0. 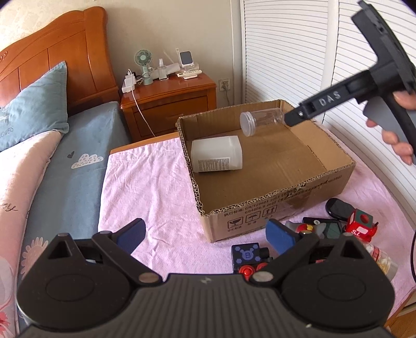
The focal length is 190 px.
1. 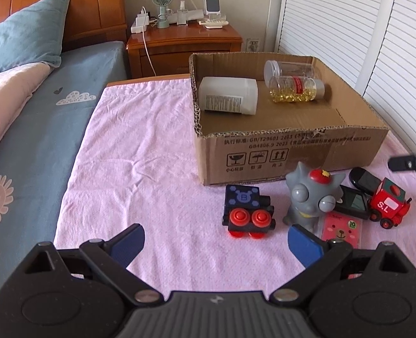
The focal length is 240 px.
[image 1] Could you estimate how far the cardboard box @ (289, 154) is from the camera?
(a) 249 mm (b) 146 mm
a

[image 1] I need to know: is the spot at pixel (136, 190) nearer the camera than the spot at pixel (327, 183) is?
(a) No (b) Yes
a

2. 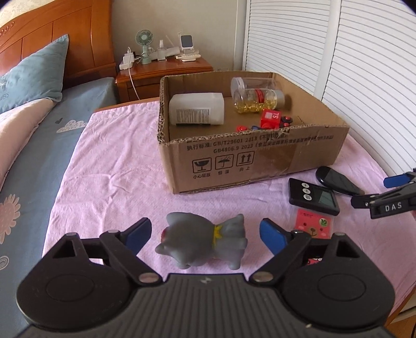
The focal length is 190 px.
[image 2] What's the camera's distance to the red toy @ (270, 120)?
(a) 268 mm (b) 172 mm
a

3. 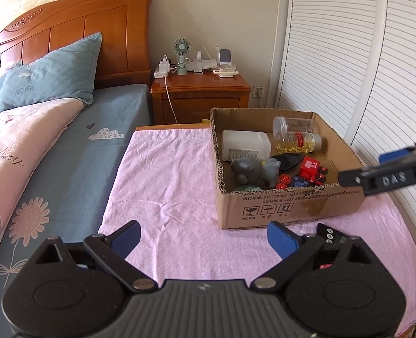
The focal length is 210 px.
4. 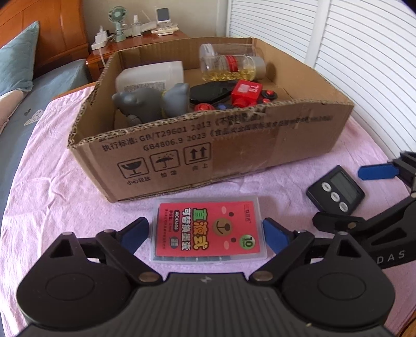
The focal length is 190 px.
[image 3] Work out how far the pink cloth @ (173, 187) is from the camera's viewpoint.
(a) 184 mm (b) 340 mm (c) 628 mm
b

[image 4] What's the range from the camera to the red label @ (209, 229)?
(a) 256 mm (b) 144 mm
b

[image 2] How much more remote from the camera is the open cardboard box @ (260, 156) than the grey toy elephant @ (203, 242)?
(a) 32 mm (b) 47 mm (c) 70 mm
c

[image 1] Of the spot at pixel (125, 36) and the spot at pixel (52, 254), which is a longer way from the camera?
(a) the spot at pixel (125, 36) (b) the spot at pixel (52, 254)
a

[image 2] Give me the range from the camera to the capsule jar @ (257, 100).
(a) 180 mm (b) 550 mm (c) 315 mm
c

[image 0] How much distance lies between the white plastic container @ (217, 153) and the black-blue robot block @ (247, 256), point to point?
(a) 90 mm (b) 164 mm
b

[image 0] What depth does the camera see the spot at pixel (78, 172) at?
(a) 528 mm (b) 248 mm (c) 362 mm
a

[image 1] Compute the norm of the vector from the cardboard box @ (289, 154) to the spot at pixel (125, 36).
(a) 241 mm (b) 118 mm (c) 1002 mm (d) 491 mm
c

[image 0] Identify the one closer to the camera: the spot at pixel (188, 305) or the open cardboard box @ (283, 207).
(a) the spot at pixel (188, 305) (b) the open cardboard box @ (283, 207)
a

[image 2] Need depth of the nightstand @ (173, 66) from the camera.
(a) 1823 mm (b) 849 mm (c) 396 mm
b

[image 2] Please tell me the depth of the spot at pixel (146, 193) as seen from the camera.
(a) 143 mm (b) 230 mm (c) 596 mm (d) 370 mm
b

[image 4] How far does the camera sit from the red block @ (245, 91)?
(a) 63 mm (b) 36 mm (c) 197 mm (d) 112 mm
c

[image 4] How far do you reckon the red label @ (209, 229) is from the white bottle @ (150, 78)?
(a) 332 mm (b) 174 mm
b

